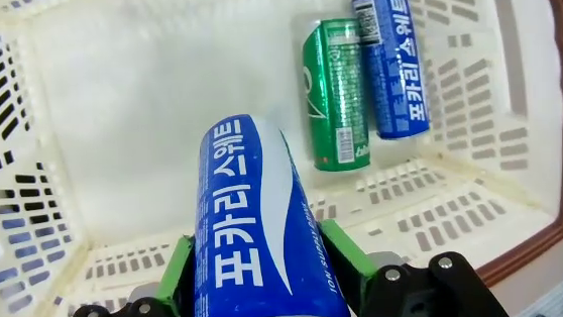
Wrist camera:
### Along whichever side is longest, how long is the green can at (333, 73)? Tell me briefly.
I'd guess 12.3 cm.

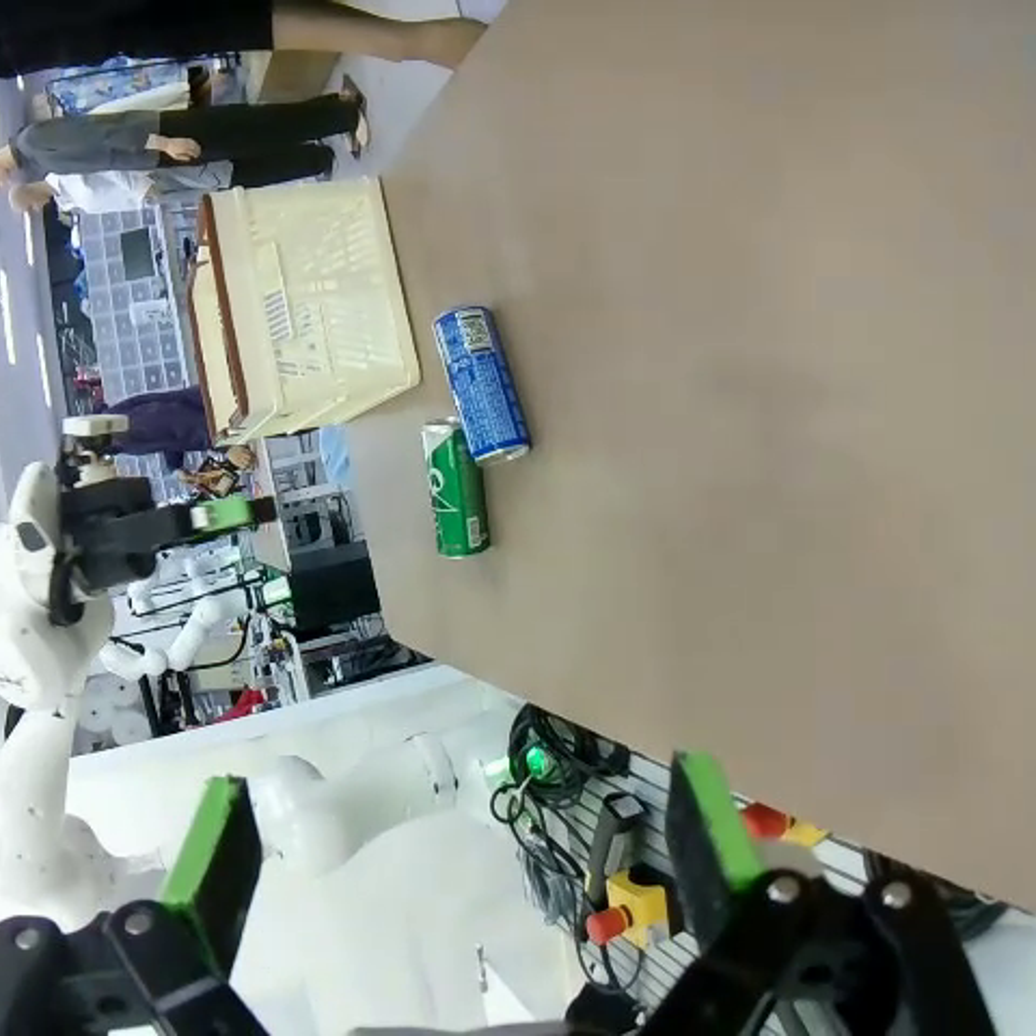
### Along whichever side is longest, how long is the blue can at (467, 333)? Tell me briefly.
I'd guess 13.2 cm.

